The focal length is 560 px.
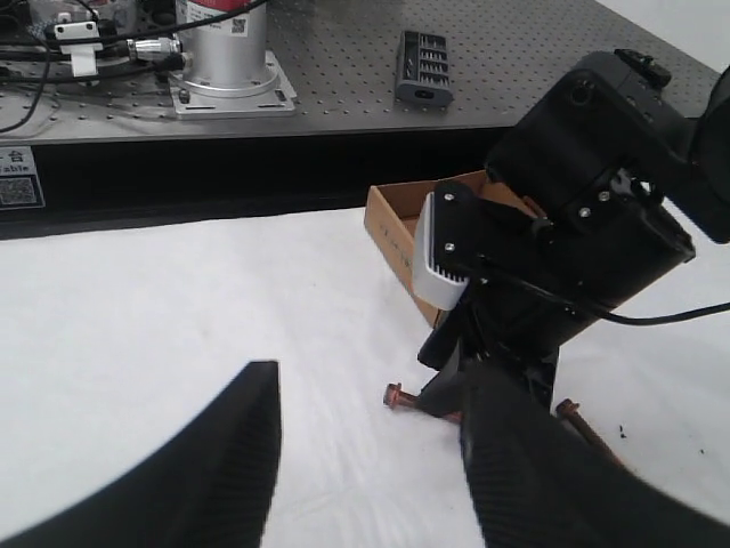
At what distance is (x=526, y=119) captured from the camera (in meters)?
0.271

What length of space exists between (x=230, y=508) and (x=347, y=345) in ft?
1.239

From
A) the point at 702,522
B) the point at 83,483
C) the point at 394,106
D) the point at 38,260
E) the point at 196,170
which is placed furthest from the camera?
the point at 394,106

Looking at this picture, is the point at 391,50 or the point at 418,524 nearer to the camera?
the point at 418,524

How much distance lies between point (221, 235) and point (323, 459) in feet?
0.793

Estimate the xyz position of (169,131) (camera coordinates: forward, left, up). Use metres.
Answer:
(0.553, 0.192, 0.115)

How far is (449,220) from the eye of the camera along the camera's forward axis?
0.284 metres

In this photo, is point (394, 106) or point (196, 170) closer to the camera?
point (196, 170)

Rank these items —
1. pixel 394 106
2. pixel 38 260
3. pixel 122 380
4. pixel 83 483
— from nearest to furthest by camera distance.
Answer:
pixel 83 483
pixel 122 380
pixel 38 260
pixel 394 106

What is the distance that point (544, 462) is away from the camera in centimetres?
7.8

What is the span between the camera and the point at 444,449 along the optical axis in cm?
40.1

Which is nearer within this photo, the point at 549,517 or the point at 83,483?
the point at 549,517

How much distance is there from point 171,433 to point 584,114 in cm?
31.8

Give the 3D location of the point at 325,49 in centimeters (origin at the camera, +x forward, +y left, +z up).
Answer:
(77.1, 5.5, 27.3)

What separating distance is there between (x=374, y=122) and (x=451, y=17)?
1.384ft

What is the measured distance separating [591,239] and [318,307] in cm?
26.4

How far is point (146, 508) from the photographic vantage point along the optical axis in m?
0.067

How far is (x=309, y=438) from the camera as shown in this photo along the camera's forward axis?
39.1 cm

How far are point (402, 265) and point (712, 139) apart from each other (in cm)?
30.6

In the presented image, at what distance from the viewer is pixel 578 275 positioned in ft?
0.923

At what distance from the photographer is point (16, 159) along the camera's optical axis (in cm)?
51.9

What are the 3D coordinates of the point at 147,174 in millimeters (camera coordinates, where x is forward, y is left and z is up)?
(565, 218, 75)

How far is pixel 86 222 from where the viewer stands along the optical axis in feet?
1.832
